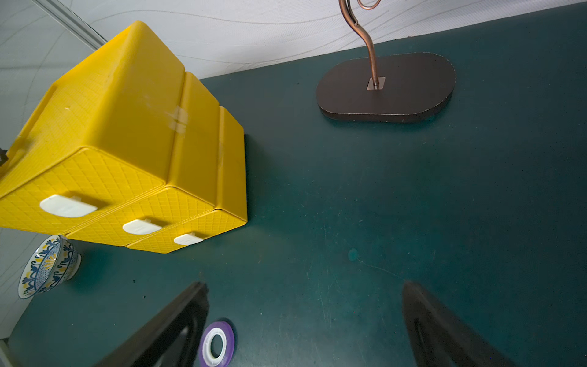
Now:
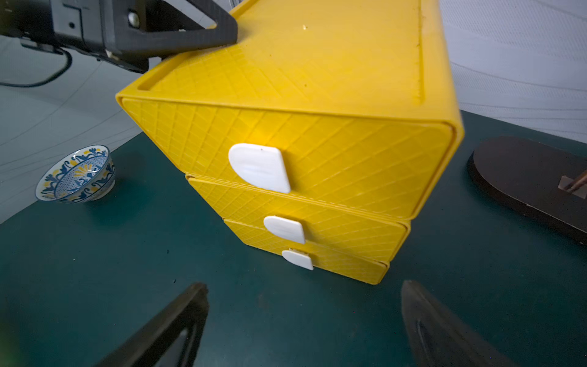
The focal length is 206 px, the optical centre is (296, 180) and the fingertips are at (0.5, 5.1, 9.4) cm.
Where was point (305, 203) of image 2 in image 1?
[127, 207]
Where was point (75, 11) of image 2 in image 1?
out of view
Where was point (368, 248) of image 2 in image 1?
[191, 207]
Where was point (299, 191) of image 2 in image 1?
[114, 204]
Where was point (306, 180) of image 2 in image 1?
[103, 196]
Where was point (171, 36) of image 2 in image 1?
out of view
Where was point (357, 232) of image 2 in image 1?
[170, 204]
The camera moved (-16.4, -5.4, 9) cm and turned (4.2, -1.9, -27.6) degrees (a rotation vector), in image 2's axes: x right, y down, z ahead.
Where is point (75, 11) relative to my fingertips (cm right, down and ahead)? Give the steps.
Same point in image 1: out of view, so can't triangulate
Depth ≈ 13.8 cm
Right of the camera ≈ -14.9 cm
Down from the camera ≈ -10.6 cm
Offset = (right, down, depth) - fingertips = (-14.9, -10.6, 13.8) - (0.5, 5.1, 9.4) = (-15.4, -15.7, 4.4) cm
Would the fingertips close on that exact spot? no
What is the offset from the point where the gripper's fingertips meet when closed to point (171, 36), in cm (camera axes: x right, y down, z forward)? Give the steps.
Same point in image 1: out of view, so can't triangulate
Depth ≈ 13.9 cm
Right of the camera ≈ -8.5 cm
Down from the camera ≈ -9.1 cm
Offset = (right, down, depth) - fingertips = (-8.5, -9.1, 13.9) - (0.5, 5.1, 9.4) = (-9.0, -14.2, 4.5) cm
Would the fingertips close on that exact spot? no
